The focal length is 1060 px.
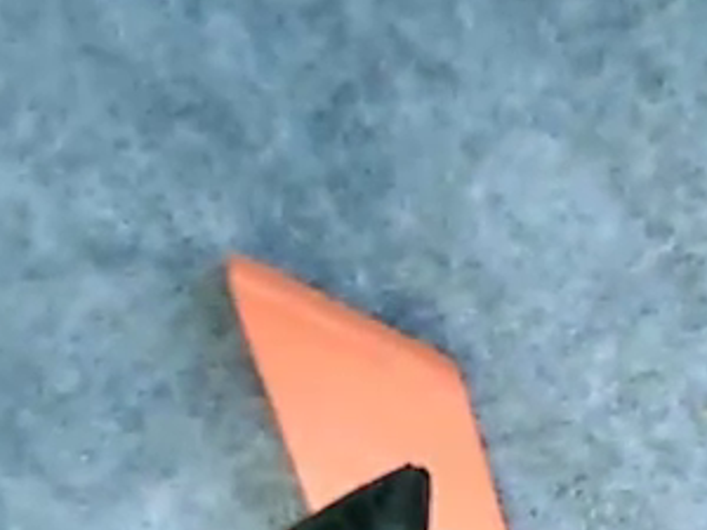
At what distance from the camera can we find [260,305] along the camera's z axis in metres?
0.14

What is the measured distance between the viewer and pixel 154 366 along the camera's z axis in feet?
0.48

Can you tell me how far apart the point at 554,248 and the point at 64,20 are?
68mm

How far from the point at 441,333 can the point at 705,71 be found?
5.1cm

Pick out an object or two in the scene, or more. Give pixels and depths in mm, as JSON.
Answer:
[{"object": "orange parallelogram", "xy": [368, 422], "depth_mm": 141}]

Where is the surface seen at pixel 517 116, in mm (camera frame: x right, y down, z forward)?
(22, -20, 140)

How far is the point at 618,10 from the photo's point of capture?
0.14 metres

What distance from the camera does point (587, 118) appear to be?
140mm

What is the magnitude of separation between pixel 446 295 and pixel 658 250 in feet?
0.10

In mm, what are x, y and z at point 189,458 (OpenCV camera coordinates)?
(-22, 27, 150)

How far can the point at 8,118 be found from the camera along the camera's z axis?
0.455ft

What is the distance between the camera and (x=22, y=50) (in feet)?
0.45

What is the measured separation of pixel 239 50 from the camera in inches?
5.41

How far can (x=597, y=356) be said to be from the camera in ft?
0.49

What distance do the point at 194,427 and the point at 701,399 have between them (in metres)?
0.07
